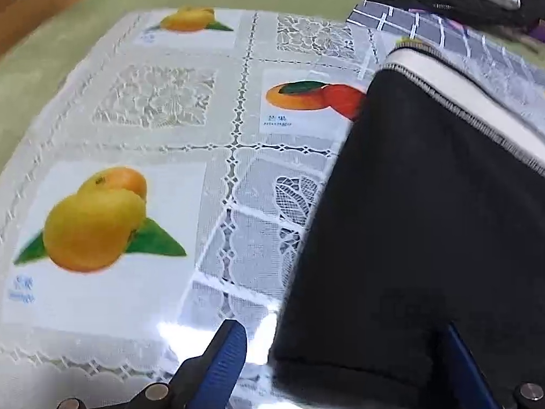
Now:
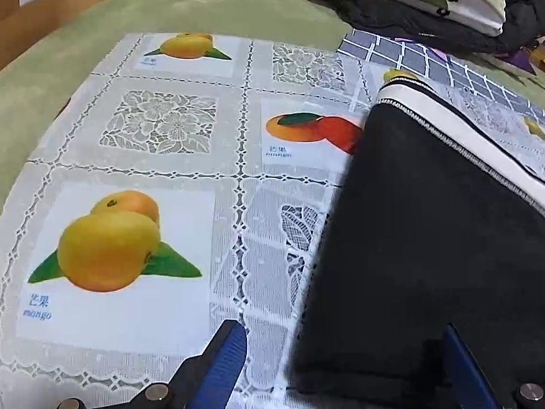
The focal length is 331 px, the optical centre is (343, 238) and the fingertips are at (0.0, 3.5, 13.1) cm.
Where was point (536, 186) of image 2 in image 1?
out of view
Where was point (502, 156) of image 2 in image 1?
[518, 127]
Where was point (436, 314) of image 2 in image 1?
[437, 301]
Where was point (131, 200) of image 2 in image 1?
[120, 176]
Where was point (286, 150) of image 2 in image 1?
[286, 119]
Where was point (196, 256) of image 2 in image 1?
[182, 233]
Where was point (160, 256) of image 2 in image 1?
[145, 233]
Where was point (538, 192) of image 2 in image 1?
out of view
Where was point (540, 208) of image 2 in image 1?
out of view
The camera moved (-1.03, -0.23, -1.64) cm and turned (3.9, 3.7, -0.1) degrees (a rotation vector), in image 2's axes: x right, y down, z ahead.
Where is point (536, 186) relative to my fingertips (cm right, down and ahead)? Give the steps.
In image 1: out of view, so can't triangulate
Estimated depth ≈ 25.5 cm
Right of the camera ≈ 17.1 cm
Down from the camera ≈ -4.6 cm
From the fingertips = (right, down, depth) - fingertips = (17.1, -4.6, 25.5) - (0.0, 3.5, 13.1) = (17.1, -8.1, 12.4) cm
Between the fingers? no
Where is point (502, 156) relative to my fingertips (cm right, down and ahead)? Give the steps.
In image 1: (518, 127)
Lens distortion: too large to triangulate
Estimated depth ≈ 25.2 cm
Right of the camera ≈ 13.5 cm
Down from the camera ≈ -7.0 cm
From the fingertips = (right, down, depth) - fingertips = (13.5, -7.0, 25.2) - (0.0, 3.5, 13.1) = (13.5, -10.5, 12.1) cm
Between the fingers? no
